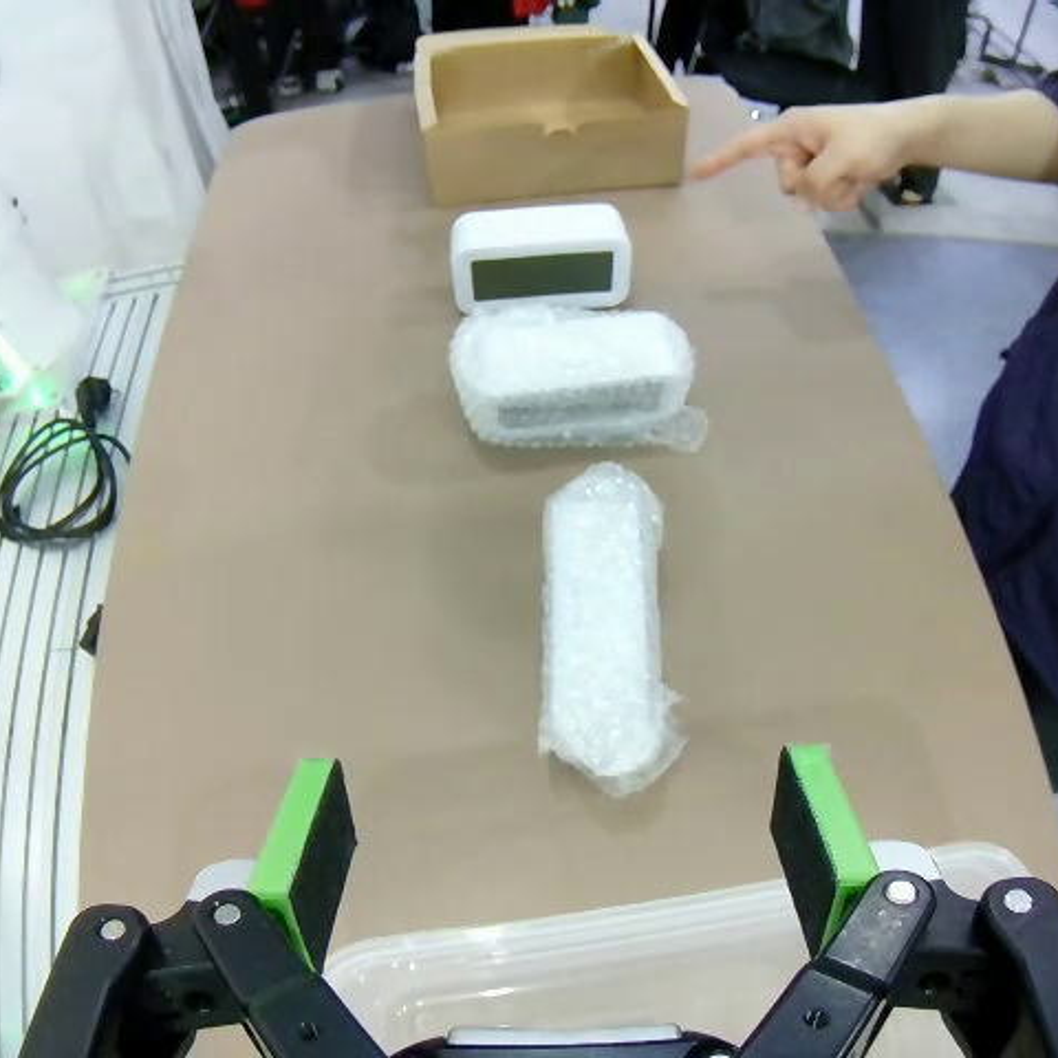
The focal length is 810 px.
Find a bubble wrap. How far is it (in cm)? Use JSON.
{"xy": [605, 721], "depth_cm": 36.9}
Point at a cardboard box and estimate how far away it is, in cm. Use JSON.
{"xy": [527, 144], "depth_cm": 65.6}
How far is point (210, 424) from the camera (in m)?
0.573
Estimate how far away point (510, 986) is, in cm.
37.4
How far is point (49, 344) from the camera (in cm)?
78.1
